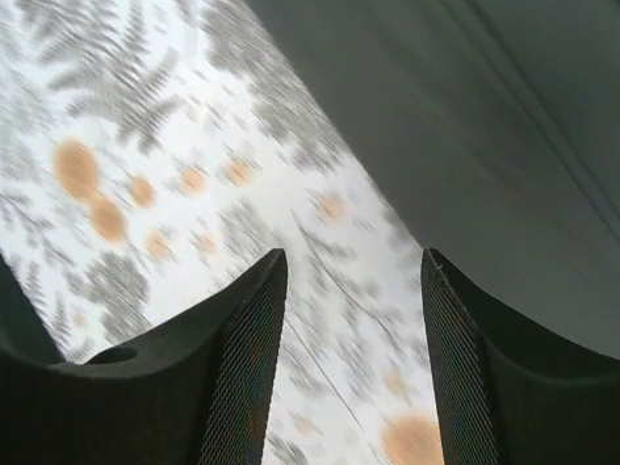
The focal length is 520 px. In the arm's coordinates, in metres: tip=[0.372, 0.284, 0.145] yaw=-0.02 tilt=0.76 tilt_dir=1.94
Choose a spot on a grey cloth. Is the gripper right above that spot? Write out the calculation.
Grey cloth: at (539, 50)
Where the gripper would land: (440, 188)
Error right in the picture: about 0.045 m
Error up in the picture: about 0.067 m
Picture right, in the arm's axes = (cos(yaw), sin(yaw)) = (cos(-0.02), sin(-0.02)) = (1.000, -0.020)
Picture up, in the arm's axes = (-sin(yaw), cos(yaw)) = (0.020, 1.000)
Move = error right * picture right + error up * picture up = 0.045 * (1.000, -0.020) + 0.067 * (0.020, 1.000) = (0.046, 0.066) m
Goal = tip + move = (0.372, 0.284) + (0.046, 0.066) = (0.418, 0.350) m
Distance to move = sqrt(0.046^2 + 0.066^2) = 0.080 m
Lined up (within 0.02 m)? 0.080 >= 0.02, so no
